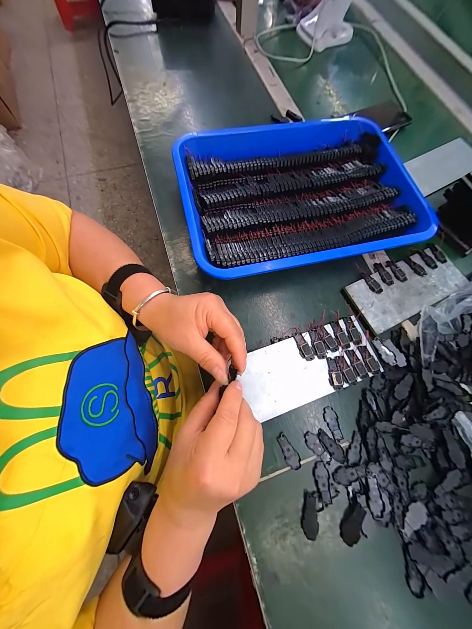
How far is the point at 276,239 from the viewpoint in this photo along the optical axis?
297 mm

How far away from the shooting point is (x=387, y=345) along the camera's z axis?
0.287 metres

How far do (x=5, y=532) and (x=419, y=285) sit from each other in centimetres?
50.5

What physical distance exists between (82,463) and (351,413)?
0.290 m

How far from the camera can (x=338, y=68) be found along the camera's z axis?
0.589 meters

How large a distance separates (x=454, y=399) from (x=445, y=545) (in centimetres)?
15.5

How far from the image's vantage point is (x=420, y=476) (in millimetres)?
245

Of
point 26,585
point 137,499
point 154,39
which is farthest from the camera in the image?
point 154,39

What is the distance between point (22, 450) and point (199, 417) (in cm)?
13.3

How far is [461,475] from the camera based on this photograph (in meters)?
0.240

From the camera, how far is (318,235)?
1.000 ft

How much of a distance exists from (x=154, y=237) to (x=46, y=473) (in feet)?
4.104

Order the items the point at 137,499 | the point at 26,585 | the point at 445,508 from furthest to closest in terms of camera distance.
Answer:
1. the point at 445,508
2. the point at 137,499
3. the point at 26,585

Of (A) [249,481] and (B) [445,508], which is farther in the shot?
(B) [445,508]

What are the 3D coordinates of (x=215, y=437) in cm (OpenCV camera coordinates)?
(-1.6, 9.5, 16.1)

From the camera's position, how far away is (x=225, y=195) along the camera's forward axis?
1.027 feet

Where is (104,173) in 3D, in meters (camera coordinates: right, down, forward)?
(-0.904, -0.971, 1.435)

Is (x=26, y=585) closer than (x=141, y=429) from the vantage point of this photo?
Yes

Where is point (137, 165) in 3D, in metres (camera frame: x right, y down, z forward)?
(-0.691, -1.041, 1.459)

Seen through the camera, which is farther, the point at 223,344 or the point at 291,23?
the point at 291,23

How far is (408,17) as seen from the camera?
0.586 metres

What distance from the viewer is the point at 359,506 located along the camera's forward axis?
0.227 m

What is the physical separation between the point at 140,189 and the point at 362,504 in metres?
1.756
